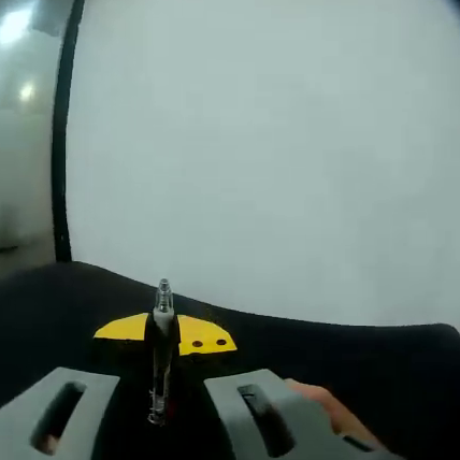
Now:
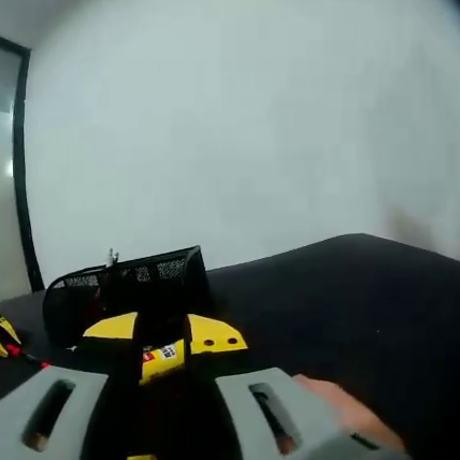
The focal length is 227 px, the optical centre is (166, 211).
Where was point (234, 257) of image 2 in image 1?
[338, 314]
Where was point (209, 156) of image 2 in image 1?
[356, 162]
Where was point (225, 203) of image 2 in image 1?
[357, 241]
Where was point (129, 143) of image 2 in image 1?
[231, 99]
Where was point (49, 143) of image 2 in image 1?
[105, 77]
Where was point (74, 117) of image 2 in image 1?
[145, 47]
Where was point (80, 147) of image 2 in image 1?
[148, 89]
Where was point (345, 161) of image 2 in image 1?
out of view
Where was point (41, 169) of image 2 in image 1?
[89, 109]
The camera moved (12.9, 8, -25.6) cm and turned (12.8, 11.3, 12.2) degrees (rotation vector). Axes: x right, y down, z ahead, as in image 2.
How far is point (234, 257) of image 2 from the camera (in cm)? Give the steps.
In image 1: (338, 314)
Lens distortion: too large to triangulate
Estimated depth ≈ 59.2 cm
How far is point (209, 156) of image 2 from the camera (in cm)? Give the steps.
In image 1: (356, 162)
Lens distortion: too large to triangulate
Estimated depth ≈ 61.8 cm
